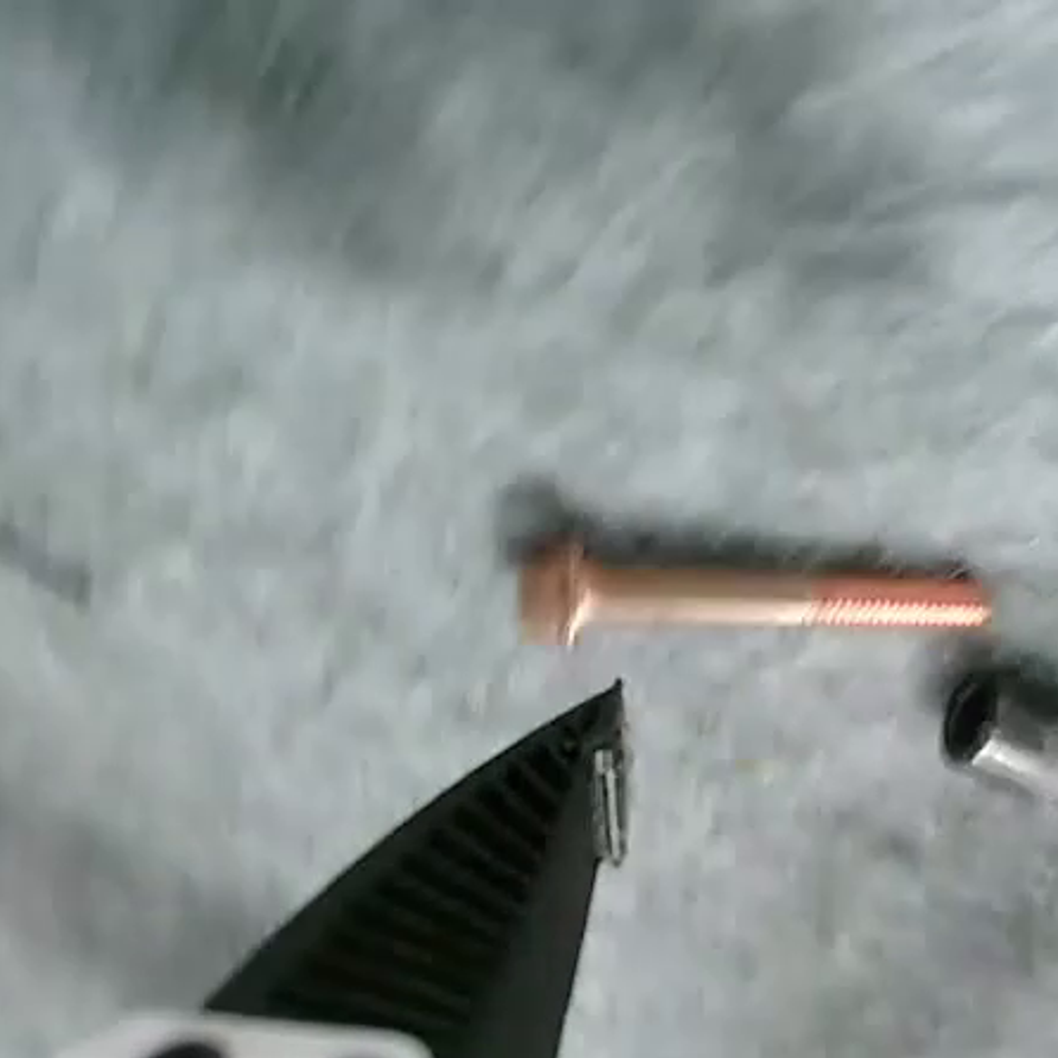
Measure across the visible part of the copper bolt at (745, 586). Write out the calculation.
Actual size ≈ 7.4 cm
Endpoints: (522, 596), (944, 578)
Apparent size = √((944 − 522)² + (596 − 578)²) = 422 px
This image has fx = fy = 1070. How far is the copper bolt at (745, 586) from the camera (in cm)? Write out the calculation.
Distance = focal length × actual size / apparent size = 1070 × 7.4 / 422 = 18.8 cm
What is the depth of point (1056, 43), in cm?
15.3
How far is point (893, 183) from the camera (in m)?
0.16
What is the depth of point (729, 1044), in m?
0.24
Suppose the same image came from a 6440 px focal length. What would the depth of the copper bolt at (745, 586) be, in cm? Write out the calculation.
Distance = focal length × actual size / apparent size = 6440 × 7.4 / 422 = 112.9 cm
